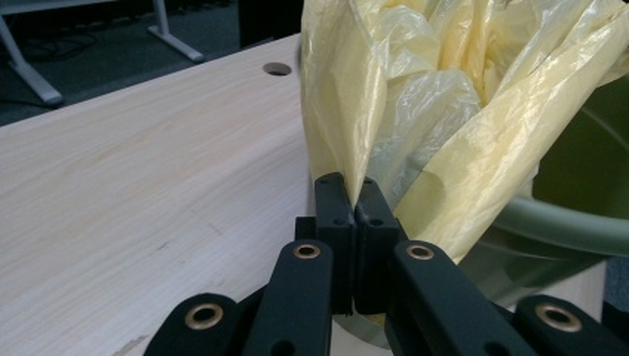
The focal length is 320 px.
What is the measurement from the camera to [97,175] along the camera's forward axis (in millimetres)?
335

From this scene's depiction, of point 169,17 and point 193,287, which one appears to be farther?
point 169,17

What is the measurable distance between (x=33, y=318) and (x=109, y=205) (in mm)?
108

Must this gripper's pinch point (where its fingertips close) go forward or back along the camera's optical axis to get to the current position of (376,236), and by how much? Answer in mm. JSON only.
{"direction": "back", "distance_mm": 35}

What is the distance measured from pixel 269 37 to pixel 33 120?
152.9 centimetres

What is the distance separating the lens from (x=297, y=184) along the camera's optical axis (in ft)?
1.206

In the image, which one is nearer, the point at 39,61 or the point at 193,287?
the point at 193,287

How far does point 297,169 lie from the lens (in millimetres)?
384

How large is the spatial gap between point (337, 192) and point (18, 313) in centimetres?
28.0

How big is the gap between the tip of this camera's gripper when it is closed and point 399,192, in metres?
0.028

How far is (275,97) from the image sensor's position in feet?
1.601

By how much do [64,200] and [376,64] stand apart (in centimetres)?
33.3

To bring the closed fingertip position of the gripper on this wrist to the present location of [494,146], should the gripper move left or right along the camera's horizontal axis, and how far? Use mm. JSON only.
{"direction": "right", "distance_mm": 51}

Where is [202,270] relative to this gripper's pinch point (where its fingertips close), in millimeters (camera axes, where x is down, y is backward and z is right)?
(73, -165, -107)

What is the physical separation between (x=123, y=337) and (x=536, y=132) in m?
0.281

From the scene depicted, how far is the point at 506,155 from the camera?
0.348 feet

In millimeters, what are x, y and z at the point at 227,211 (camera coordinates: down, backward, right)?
(34, -327, -88)

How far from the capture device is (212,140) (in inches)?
15.72

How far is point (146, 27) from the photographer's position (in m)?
2.101

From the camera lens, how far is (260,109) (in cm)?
46.1

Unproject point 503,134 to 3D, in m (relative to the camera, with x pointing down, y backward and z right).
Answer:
(-0.015, -0.109, 0.064)

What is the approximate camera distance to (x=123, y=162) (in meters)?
0.354

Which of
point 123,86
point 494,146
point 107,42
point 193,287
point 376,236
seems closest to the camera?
point 376,236

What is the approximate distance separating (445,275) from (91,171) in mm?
380

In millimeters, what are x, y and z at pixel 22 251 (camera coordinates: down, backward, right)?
(61, -268, -244)

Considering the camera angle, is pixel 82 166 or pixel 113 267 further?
pixel 82 166

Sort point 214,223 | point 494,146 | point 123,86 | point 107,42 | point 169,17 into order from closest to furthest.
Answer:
point 494,146
point 214,223
point 123,86
point 107,42
point 169,17
